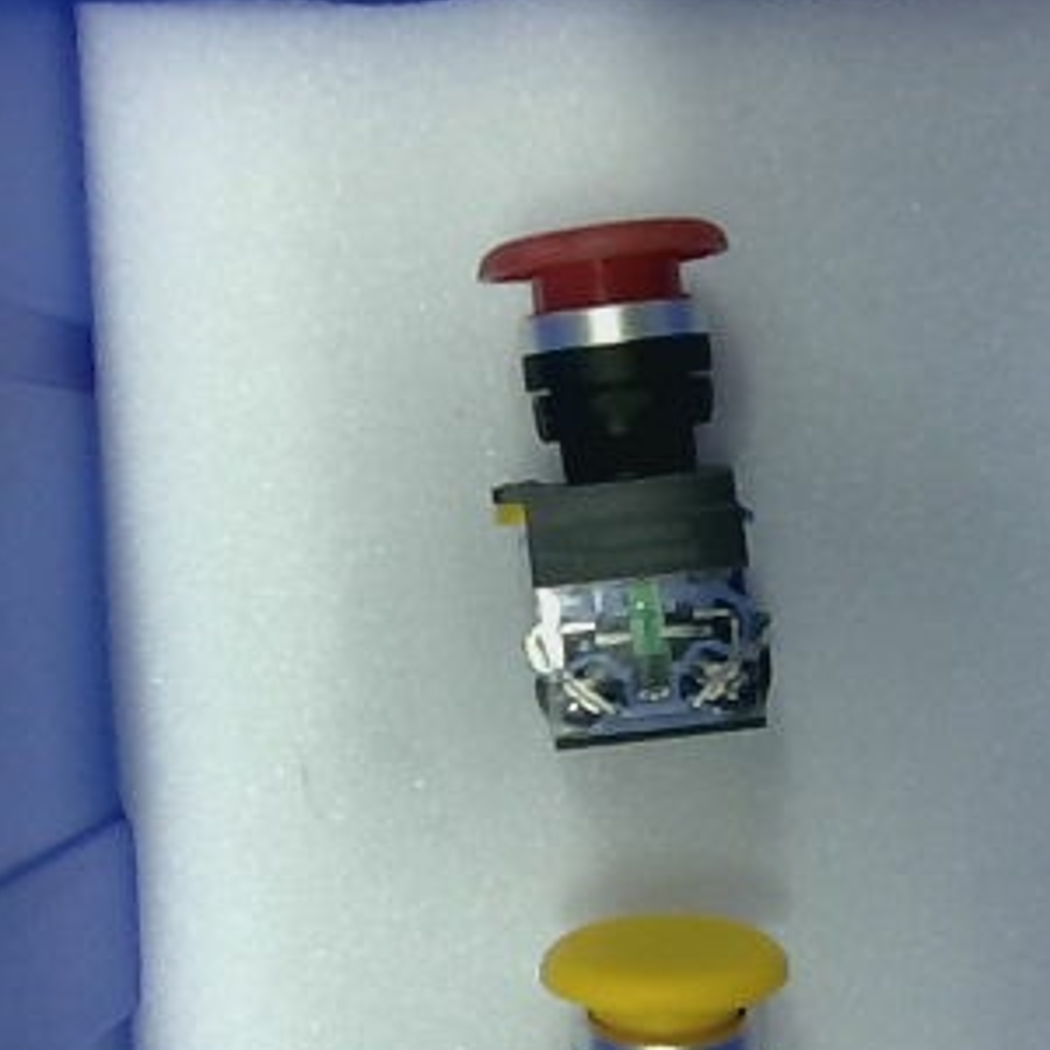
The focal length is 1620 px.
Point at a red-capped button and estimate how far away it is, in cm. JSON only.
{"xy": [589, 264], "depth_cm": 23.8}
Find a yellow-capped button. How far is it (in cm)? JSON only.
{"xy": [652, 978], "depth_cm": 24.9}
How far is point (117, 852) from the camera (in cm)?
26.8
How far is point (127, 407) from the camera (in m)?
0.271
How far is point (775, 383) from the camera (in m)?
0.268
